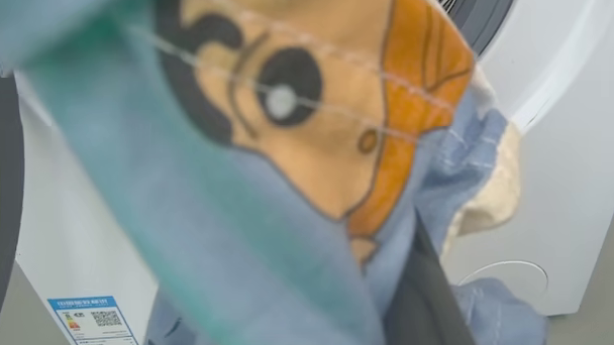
The camera sees the spot at pixel <53, 313> at a depth of 21.4 in.
Straight-line distance, the spot at pixel <598, 79> to the spot at pixel <537, 201>: 5.3 in.
Relative to the camera, the spot at pixel <114, 257> sits at a depth of 19.2 in.
The spot at pixel <597, 329> and the spot at pixel <53, 313> sit about 23.0 in from each other.
